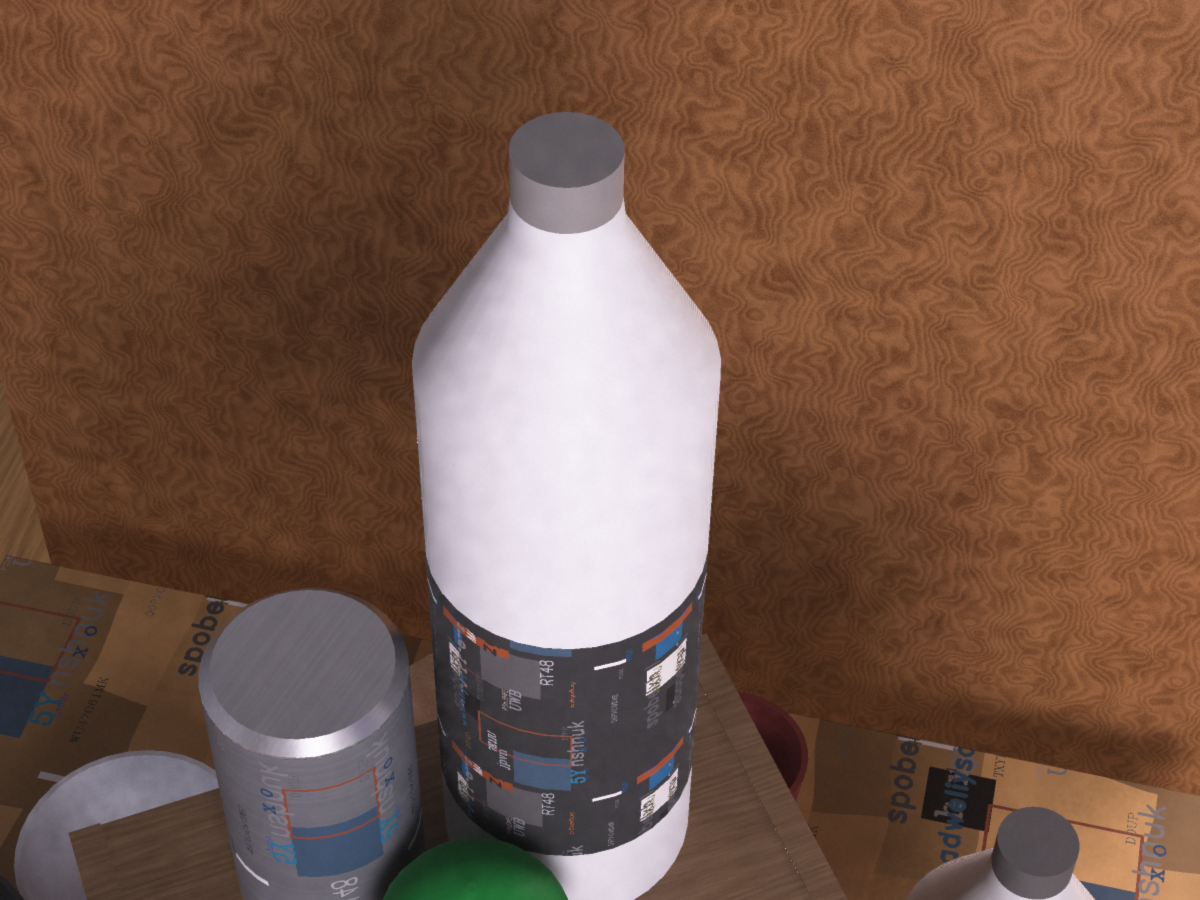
the bottle near column 568, row 522 depth estimate: 63 centimeters
depth reading for the can near column 313, row 746: 69 centimeters
range to the spot at pixel column 53, row 811: 116 centimeters
